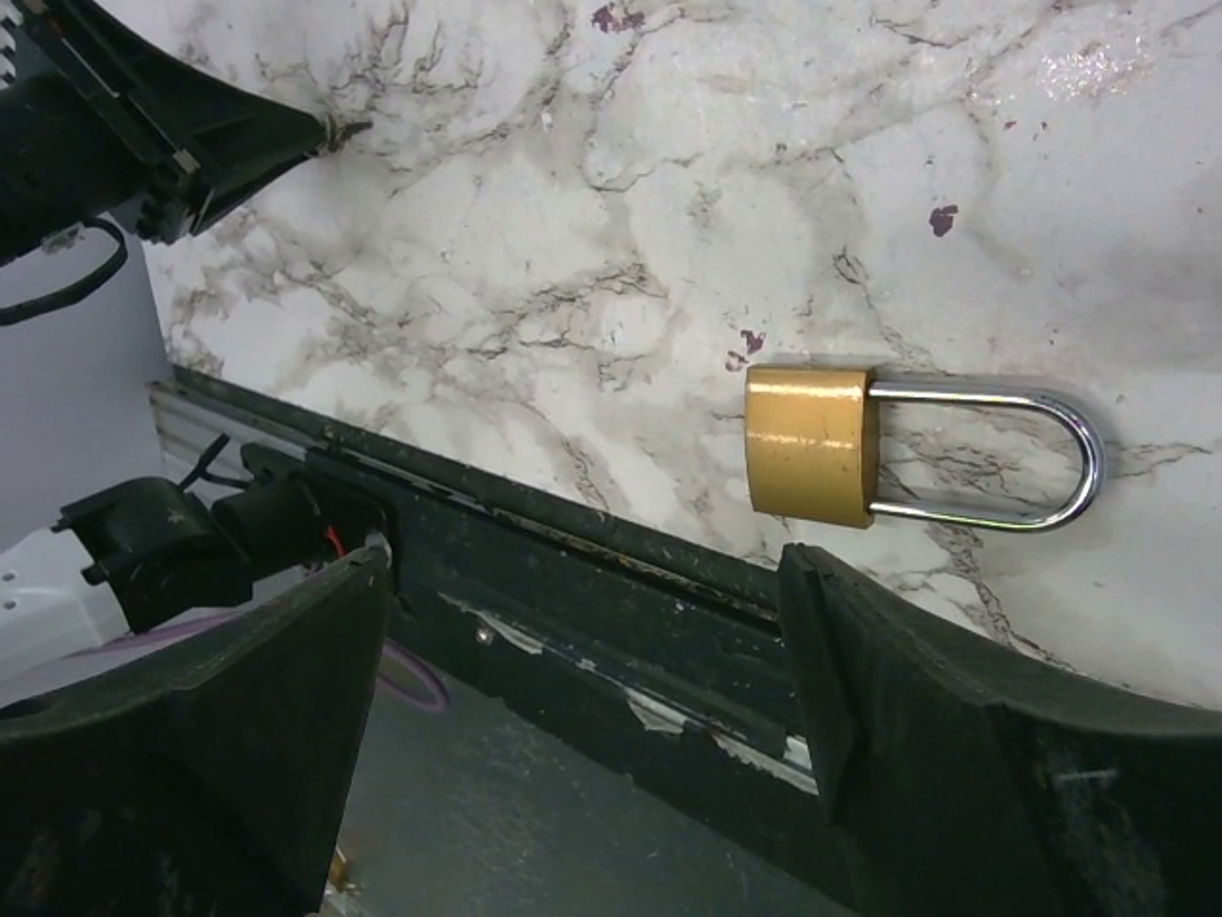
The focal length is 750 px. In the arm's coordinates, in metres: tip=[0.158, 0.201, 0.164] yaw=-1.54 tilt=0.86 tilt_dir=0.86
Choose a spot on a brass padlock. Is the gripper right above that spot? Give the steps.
Brass padlock: pixel (812, 444)
Spot straight below the gripper: (867, 416)
Error right in the image ≈ -0.018 m
Error up in the image ≈ -0.012 m
Image right, in the arm's axes = (cos(yaw), sin(yaw)) = (cos(-1.54), sin(-1.54)) = (0.031, -1.000)
Image up, in the arm's axes = (-sin(yaw), cos(yaw)) = (1.000, 0.031)
Move = error right × image right + error up × image up = -0.018 × (0.031, -1.000) + (-0.012) × (1.000, 0.031) = (-0.013, 0.018) m
New position = tip + move = (0.158, 0.201) + (-0.013, 0.018) = (0.145, 0.219) m
Length of the move = √((-0.013)² + 0.018²) = 0.022 m
Lined up (within 0.02 m)? 0.022 ≥ 0.02, so no
